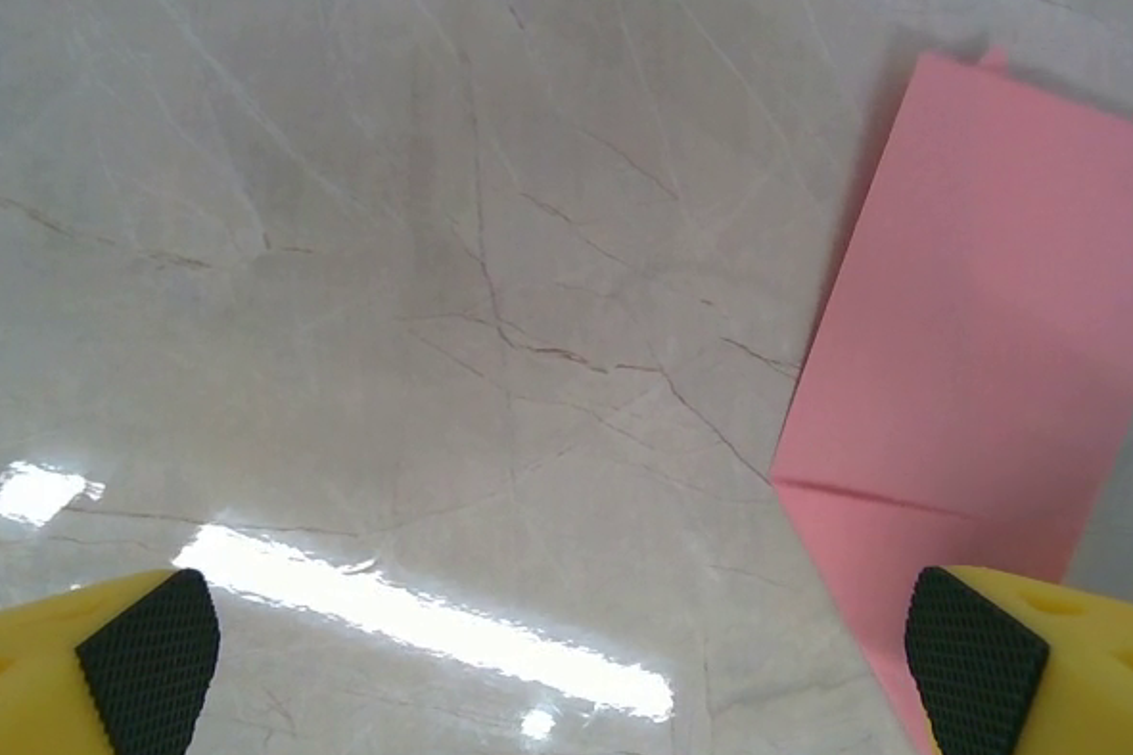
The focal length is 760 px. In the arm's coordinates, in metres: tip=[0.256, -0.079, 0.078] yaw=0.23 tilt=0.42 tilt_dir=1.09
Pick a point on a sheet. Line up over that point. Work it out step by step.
Sheet: at (986, 340)
Spot straight below the gripper: (468, 455)
Offset right in the picture ~ 0.125 m
Offset up in the picture ~ 0.018 m
Picture right, in the arm's axes = (cos(yaw), sin(yaw)) = (cos(0.23), sin(0.23)) = (0.974, 0.228)
Picture up, in the arm's axes = (-sin(yaw), cos(yaw)) = (-0.228, 0.974)
Move = offset right * picture right + offset up * picture up = 0.125 * (0.974, 0.228) + 0.018 * (-0.228, 0.974) = (0.118, 0.046) m
New position = tip + move = (0.256, -0.079) + (0.118, 0.046) = (0.374, -0.033) m
Length of the move = sqrt(0.118**2 + 0.046**2) = 0.127 m
Lined up before the move (within 0.02 m)? 0.127 >= 0.02, so no
